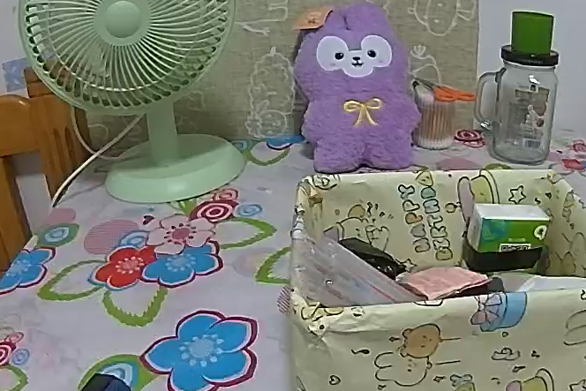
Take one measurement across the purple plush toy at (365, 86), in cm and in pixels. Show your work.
True size ~ 12.7 cm
Edge pixels: (306, 95), (410, 81)
Size in the image = sqrt((410 - 306)**2 + (95 - 81)**2) = 105 px
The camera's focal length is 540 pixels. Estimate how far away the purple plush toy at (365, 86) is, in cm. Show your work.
Depth = focal length * true size / size in the image = 540 * 12.7 / 105 = 65.3 cm
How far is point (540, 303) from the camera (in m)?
0.260
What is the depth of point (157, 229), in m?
0.525
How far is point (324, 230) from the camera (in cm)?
39.8
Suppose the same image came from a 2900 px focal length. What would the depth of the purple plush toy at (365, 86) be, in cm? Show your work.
Depth = focal length * true size / size in the image = 2900 * 12.7 / 105 = 350.8 cm
